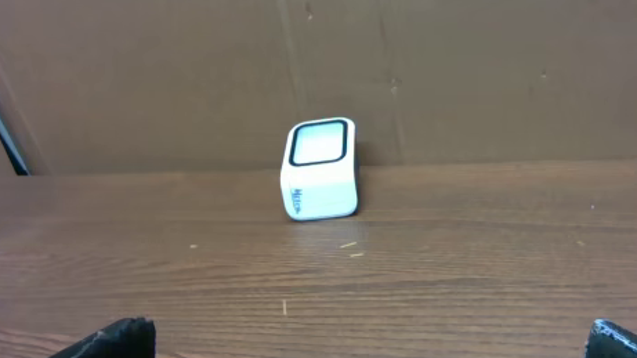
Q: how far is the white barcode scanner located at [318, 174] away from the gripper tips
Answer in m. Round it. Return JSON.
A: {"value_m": 0.44}
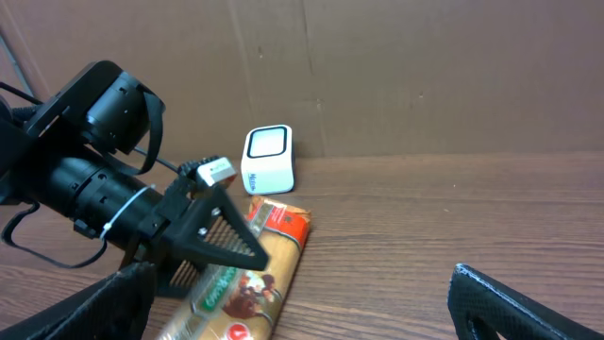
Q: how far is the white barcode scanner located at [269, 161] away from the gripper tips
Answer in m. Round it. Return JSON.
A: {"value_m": 0.44}
